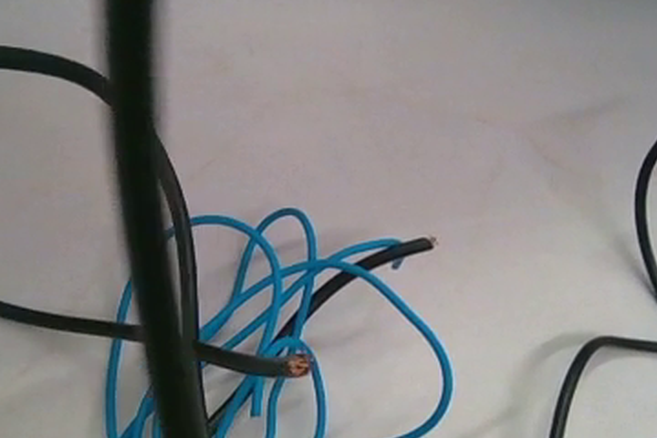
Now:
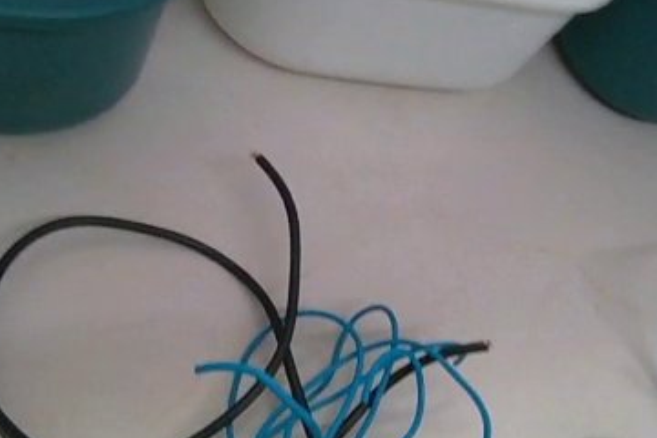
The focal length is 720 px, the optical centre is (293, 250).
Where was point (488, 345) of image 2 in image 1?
[431, 242]
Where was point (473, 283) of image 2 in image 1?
[403, 168]
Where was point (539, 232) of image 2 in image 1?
[474, 101]
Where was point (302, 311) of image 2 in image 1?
[188, 226]
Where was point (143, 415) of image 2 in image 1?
out of view
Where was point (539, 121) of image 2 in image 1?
out of view
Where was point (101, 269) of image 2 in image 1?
out of view
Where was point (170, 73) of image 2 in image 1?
out of view
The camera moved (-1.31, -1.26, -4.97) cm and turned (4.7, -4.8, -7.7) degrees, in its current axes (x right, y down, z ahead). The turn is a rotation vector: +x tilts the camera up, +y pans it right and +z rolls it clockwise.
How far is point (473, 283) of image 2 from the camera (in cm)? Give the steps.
Match in image 1: (403, 168)
Lens distortion: small
With the camera's turn undone = (403, 168) rotated by (-4.7, 4.8, 7.7) degrees = (471, 246)
Disparity in y = 246 − 283 = -37 px
Pixels from centre = 246 − 250 = -4 px
Depth = (focal length × move down − pixels from centre × move ahead) ÷ disparity = (720 × (-1.26) − (-4) × (-4.97)) ÷ (-37) = (-907.2 − 19.88) ÷ (-37) = -927.08 ÷ (-37) = 25.1 cm
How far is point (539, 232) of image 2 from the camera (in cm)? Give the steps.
Match in image 1: (474, 101)
Lens distortion: small
With the camera's turn undone = (474, 101) rotated by (-4.7, 4.8, 7.7) degrees = (552, 188)
Disparity in y = 188 − 232 = -44 px
Pixels from centre = 188 − 250 = -62 px
Depth = (focal length × move down − pixels from centre × move ahead) ÷ disparity = (720 × (-1.26) − (-62) × (-4.97)) ÷ (-44) = (-907.2 − 308.14) ÷ (-44) = -1215.34 ÷ (-44) = 27.6 cm
